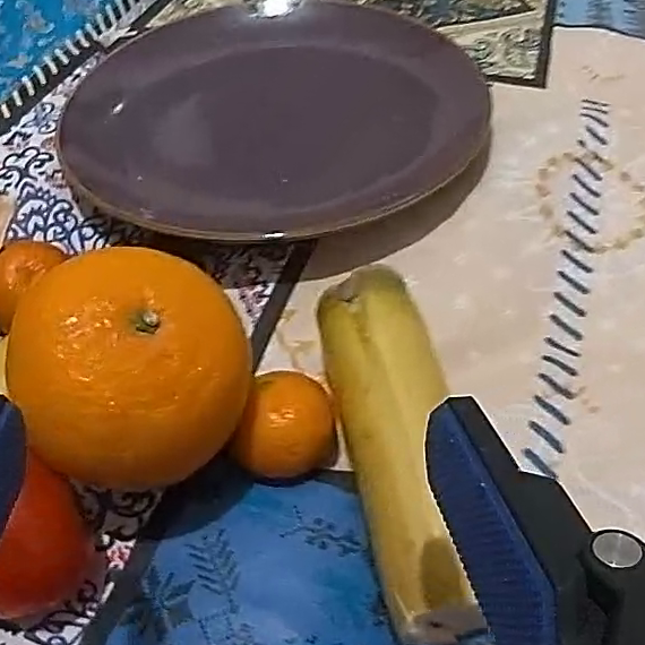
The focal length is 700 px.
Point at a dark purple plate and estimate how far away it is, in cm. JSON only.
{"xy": [283, 118], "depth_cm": 32.1}
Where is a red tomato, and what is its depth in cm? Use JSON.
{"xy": [37, 567], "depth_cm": 16.2}
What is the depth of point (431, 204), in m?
0.270
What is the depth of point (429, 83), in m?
0.316
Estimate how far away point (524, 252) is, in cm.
25.1
